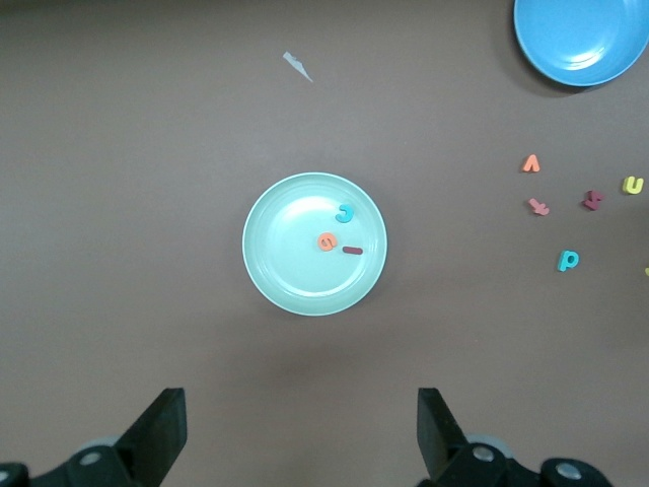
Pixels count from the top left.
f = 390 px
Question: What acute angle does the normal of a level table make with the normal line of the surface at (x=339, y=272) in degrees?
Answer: 2

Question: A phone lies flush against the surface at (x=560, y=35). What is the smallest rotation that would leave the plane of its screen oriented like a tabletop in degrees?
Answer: 1

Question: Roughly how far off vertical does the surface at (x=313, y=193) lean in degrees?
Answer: 71

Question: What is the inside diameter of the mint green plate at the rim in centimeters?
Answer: 18

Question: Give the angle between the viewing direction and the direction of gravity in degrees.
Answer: 5

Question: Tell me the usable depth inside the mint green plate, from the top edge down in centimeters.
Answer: 2

